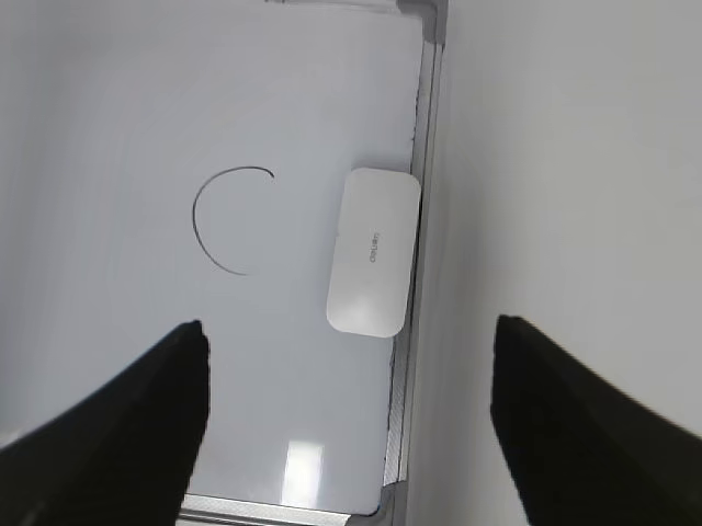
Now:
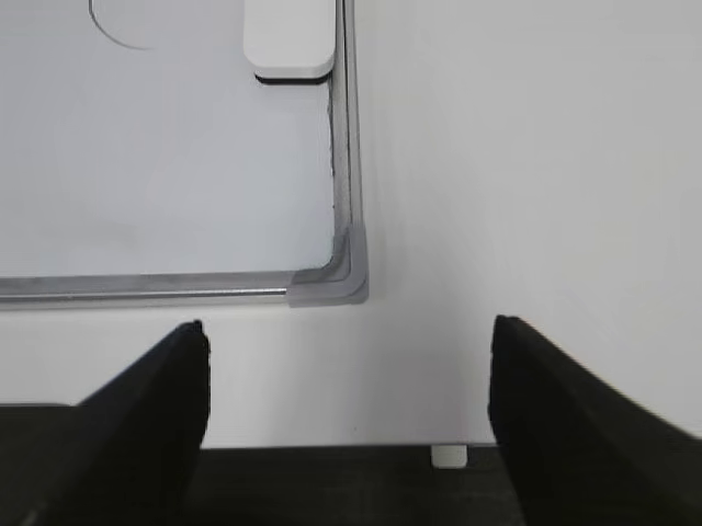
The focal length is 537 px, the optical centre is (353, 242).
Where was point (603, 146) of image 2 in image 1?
hidden
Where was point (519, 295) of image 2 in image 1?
out of view
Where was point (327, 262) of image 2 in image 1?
[375, 510]
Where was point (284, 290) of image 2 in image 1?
out of view
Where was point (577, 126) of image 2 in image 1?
hidden
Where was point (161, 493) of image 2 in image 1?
on the gripper
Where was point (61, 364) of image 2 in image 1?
out of view
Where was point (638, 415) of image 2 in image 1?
on the gripper
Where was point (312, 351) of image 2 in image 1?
out of view
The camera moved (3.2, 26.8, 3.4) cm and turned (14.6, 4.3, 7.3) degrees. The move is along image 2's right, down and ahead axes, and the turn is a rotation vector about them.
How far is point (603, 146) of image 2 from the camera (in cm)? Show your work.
In image 1: hidden, so can't triangulate
Depth ≈ 33.2 cm
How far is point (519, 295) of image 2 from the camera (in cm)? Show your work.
In image 1: out of view, so can't triangulate
Depth ≈ 28.9 cm
